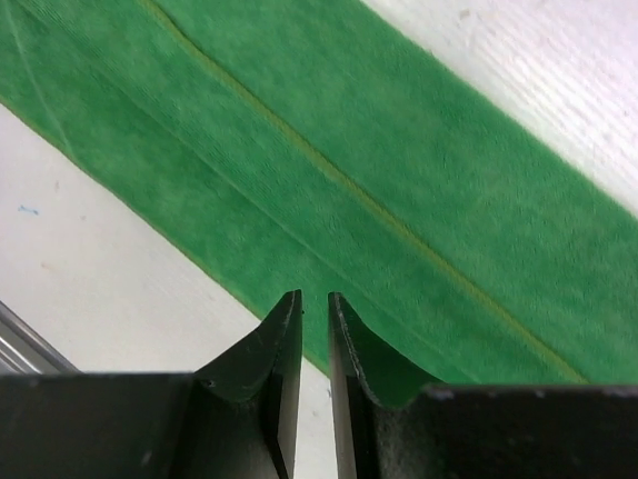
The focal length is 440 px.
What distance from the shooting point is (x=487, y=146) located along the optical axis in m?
0.18

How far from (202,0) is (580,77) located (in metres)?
0.16

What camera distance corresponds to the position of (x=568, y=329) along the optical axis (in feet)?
0.65

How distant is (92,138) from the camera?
23.9 centimetres

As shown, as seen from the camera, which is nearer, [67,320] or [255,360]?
[255,360]

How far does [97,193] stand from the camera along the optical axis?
25.4cm

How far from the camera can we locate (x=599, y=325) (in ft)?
0.63

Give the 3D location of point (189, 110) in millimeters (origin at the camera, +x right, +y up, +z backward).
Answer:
(-63, 63, -213)

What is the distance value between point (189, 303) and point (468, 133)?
0.585 feet

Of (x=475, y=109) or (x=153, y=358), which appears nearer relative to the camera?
(x=475, y=109)

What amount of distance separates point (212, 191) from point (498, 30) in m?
0.15

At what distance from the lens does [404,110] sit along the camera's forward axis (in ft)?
0.62

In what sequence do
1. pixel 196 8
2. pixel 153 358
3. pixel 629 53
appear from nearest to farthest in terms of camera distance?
pixel 629 53, pixel 196 8, pixel 153 358

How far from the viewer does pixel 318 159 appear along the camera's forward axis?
8.06 inches

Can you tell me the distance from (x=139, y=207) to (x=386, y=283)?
14.3cm

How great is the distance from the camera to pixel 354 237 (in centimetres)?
21.0

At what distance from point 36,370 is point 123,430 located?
34.3 cm

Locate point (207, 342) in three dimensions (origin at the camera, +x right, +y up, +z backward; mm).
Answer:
(-68, -63, -264)

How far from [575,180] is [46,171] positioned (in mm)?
282

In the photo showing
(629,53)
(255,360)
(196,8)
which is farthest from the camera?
(196,8)

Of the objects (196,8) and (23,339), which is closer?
(196,8)

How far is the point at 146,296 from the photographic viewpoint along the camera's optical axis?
0.27 m

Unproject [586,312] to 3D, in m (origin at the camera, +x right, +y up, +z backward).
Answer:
(0.119, -0.033, -0.193)
